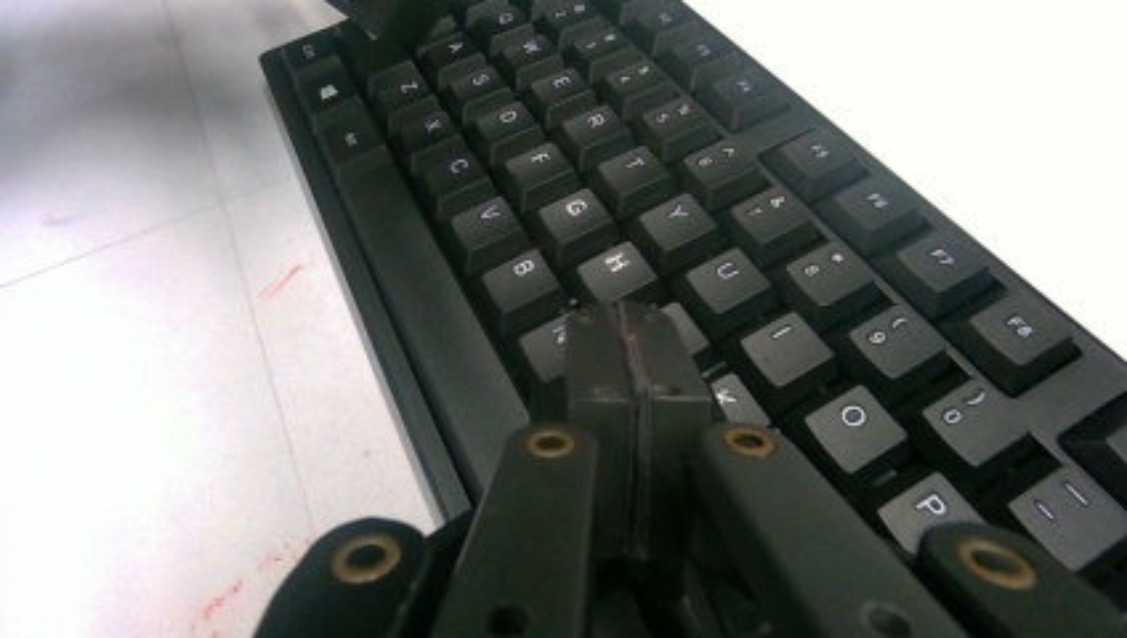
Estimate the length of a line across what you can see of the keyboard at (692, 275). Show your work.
Actual span ≈ 17.0 cm
Opposite edges: (322, 226), (1080, 328)
Apparent span = sqrt((1080 - 322)^2 + (328 - 226)^2) = 765 px
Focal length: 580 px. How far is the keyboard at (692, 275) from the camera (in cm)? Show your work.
Depth = focal length * actual span / apparent span = 580 * 17.0 / 765 = 12.9 cm
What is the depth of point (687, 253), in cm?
12.8
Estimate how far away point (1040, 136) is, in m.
0.165
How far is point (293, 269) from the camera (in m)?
0.157
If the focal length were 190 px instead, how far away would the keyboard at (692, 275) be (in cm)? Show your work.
Depth = focal length * actual span / apparent span = 190 * 17.0 / 765 = 4.2 cm
